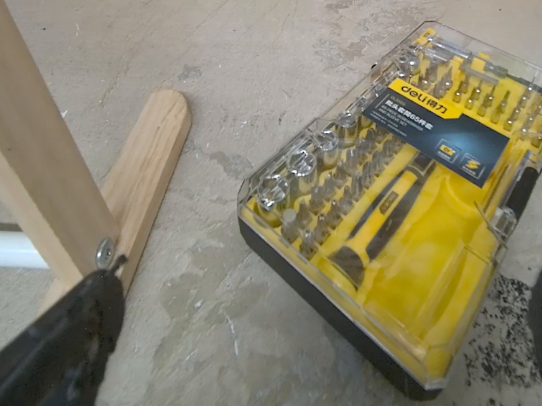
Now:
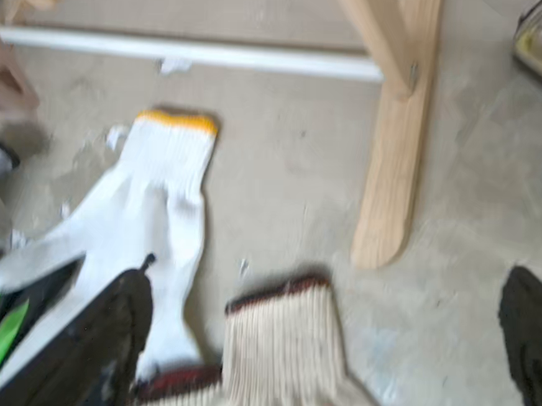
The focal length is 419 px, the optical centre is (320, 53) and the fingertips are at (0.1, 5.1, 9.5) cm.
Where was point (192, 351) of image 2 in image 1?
out of view
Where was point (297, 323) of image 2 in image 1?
out of view
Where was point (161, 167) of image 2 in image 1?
out of view
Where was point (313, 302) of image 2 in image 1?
out of view
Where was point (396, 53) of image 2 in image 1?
[66, 224]
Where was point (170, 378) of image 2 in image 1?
out of view
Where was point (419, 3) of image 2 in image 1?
[141, 163]
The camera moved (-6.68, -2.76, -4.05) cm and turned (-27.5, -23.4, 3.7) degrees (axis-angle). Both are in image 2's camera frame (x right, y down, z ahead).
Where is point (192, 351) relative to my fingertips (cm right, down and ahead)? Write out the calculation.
Same point in image 1: out of view, so can't triangulate
Estimated depth ≈ 25.0 cm
Right of the camera ≈ -7.7 cm
Down from the camera ≈ 16.6 cm
From the fingertips = (right, down, depth) - fingertips = (-7.7, 16.6, 25.0) - (0.1, 5.1, 9.5) = (-7.8, 11.5, 15.5) cm
Is that point where the fingertips would close? no
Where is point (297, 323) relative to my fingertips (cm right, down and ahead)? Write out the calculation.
Same point in image 1: out of view, so can't triangulate
Estimated depth ≈ 23.7 cm
Right of the camera ≈ -1.3 cm
Down from the camera ≈ 14.3 cm
From the fingertips = (right, down, depth) - fingertips = (-1.3, 14.3, 23.7) - (0.1, 5.1, 9.5) = (-1.4, 9.2, 14.2) cm
Is that point where the fingertips would close? no
